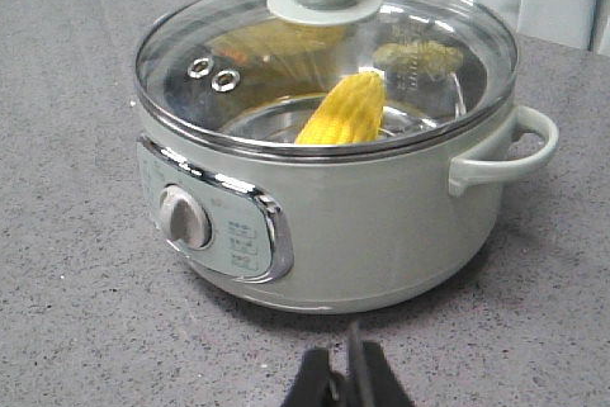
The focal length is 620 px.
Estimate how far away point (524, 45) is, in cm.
70.5
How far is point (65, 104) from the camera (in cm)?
62.9
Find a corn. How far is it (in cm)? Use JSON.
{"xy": [349, 114], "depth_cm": 43.0}
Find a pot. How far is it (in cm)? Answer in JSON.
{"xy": [345, 226], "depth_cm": 33.6}
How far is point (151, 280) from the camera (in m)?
0.440
